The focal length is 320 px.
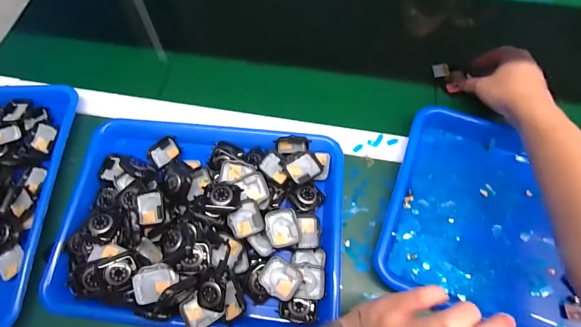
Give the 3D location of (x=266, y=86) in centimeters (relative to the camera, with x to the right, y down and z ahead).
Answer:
(-4.1, -12.4, 52.5)

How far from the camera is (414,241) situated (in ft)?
1.298

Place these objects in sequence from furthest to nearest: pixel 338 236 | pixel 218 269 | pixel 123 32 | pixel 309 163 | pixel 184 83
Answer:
1. pixel 123 32
2. pixel 184 83
3. pixel 309 163
4. pixel 338 236
5. pixel 218 269

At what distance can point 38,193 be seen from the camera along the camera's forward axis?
38.2 cm

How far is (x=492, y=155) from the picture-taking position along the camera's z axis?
1.478ft

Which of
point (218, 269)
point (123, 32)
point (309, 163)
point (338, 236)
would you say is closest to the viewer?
point (218, 269)

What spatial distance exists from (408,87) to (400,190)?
18.6 cm

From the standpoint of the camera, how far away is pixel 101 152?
412 mm

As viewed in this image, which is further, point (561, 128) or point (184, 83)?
point (184, 83)

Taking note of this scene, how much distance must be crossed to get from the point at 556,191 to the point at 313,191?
0.243 m

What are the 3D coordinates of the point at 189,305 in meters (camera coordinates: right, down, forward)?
(-0.109, 0.153, 0.330)

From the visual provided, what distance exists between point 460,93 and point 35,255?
607 millimetres

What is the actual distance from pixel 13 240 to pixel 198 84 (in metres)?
0.321

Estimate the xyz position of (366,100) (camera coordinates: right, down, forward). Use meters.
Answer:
(0.119, -0.099, 0.526)

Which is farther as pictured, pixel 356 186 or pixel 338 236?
pixel 356 186

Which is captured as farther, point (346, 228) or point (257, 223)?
point (346, 228)

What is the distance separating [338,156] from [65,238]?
34.5 cm

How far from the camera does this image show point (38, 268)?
13.94 inches

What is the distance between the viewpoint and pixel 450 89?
1.637ft

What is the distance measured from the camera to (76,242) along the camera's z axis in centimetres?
34.0

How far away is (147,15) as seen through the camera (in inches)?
33.67

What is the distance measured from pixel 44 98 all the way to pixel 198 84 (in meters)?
0.222

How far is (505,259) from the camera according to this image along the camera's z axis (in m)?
0.392
